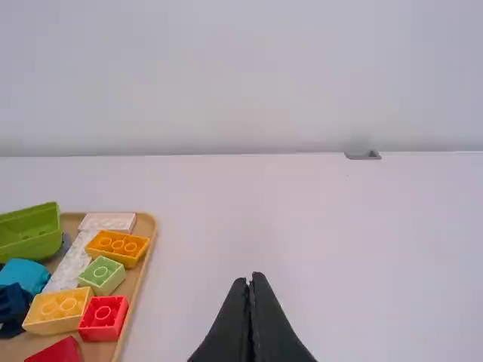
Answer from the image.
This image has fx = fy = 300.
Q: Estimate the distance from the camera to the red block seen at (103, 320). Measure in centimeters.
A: 25.5 centimetres
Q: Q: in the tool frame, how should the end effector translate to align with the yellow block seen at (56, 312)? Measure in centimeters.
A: 17.2 centimetres to the left and 14.5 centimetres down
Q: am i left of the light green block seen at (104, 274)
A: Nope
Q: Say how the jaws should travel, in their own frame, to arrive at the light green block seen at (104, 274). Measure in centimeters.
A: 14.6 centimetres to the left, 14.0 centimetres down and 15.5 centimetres forward
